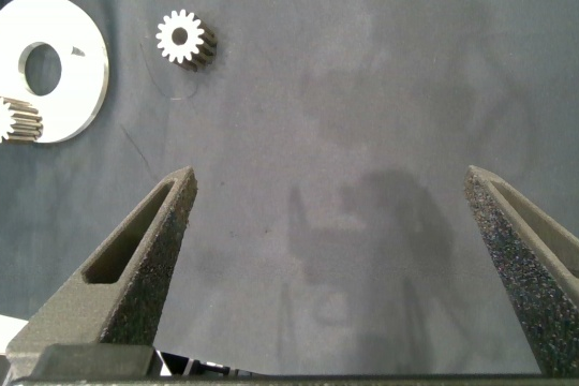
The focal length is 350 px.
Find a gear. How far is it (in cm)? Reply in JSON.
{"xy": [187, 36], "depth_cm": 28.7}
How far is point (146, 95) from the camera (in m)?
0.32
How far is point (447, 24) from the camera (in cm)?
26.2
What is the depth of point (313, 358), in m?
0.30
